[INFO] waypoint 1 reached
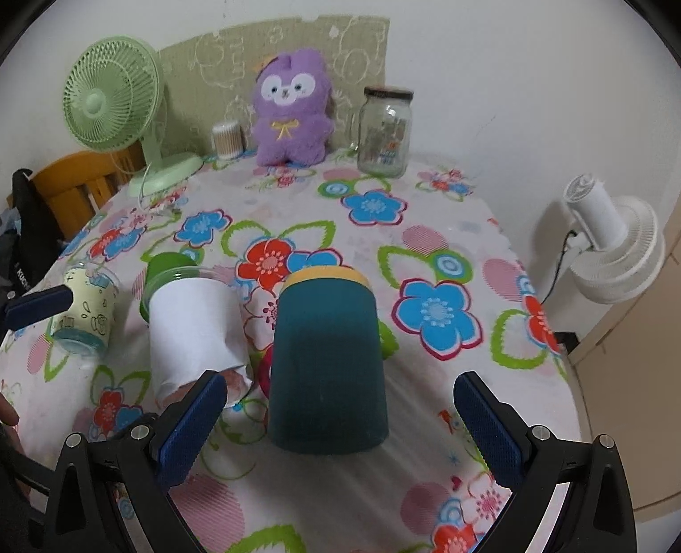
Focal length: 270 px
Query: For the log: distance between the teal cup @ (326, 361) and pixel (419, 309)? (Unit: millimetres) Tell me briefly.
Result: roughly 118 millimeters
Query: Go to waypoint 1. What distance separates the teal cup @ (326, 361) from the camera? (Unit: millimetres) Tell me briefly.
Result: 132 millimeters from the camera.
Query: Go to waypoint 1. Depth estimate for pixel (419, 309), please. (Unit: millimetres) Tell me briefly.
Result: Around 223 millimeters.
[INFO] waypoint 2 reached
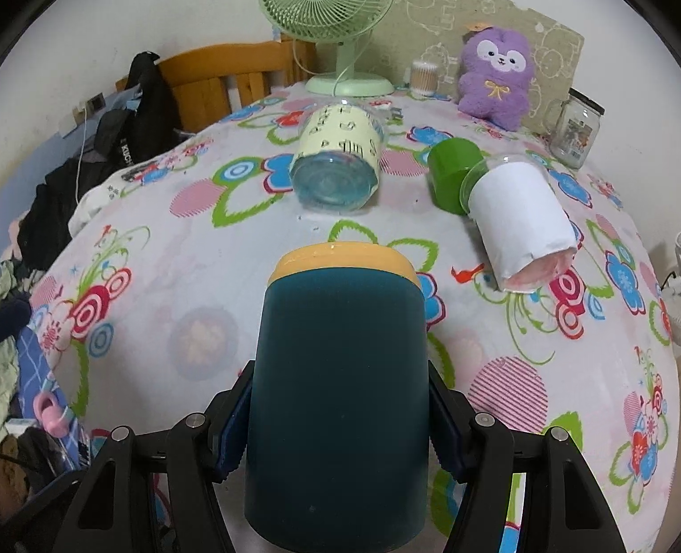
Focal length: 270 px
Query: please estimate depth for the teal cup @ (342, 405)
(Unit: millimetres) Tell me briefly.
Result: Roughly 69 millimeters.
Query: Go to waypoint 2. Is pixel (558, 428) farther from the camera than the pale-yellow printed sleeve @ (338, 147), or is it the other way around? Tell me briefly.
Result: I think the pale-yellow printed sleeve @ (338, 147).
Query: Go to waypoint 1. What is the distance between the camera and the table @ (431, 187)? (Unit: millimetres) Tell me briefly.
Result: Its depth is about 390 millimeters.
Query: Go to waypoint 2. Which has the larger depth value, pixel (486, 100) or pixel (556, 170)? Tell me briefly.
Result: Pixel (486, 100) is more distant.
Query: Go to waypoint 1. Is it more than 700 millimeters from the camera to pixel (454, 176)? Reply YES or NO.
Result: NO.
